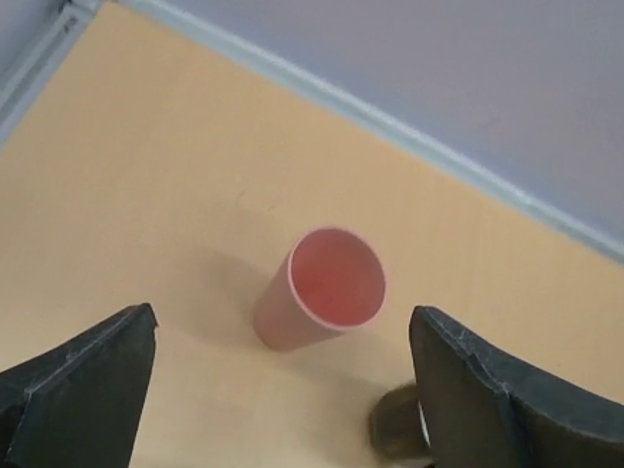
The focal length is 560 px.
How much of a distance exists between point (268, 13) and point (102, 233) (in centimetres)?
29.9

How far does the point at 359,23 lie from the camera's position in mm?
600

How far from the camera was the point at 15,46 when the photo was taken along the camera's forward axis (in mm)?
546

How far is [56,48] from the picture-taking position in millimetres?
573

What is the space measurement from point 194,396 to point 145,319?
35.6 centimetres

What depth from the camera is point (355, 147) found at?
2.207 feet

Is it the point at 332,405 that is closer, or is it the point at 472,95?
the point at 332,405

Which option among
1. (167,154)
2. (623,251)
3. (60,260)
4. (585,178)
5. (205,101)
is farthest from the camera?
(623,251)

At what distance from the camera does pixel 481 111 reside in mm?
660

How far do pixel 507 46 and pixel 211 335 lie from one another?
0.41 m

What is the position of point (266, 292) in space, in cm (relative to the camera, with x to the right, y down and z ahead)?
(-4.0, 5.1, 48.7)

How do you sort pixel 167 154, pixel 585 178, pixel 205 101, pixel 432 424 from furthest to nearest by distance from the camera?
pixel 585 178
pixel 205 101
pixel 167 154
pixel 432 424

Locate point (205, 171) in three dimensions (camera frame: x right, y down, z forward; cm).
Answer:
(-10.9, -6.4, 57.7)

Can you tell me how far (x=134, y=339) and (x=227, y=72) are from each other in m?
0.55

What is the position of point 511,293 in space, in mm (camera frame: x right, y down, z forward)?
(239, 72, 674)

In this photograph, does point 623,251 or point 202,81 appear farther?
point 623,251

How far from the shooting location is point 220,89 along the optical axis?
0.63 m

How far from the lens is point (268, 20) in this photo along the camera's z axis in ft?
2.04

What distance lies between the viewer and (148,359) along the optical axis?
0.479 ft

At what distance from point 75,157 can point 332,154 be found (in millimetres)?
278

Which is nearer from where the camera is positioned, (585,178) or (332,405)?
(332,405)

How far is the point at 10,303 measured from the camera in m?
0.45

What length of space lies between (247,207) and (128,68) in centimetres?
19.4
